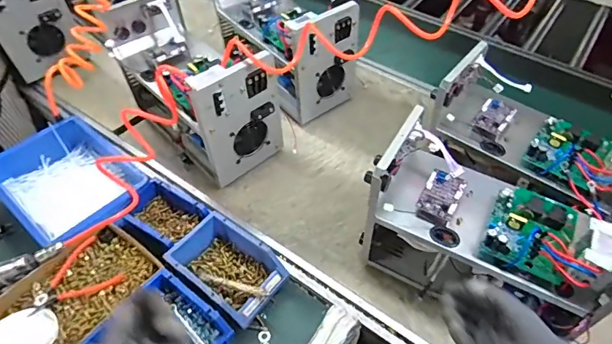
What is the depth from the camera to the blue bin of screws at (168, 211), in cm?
80.4
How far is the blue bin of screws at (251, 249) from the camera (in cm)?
73.1
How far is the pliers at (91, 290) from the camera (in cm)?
70.8
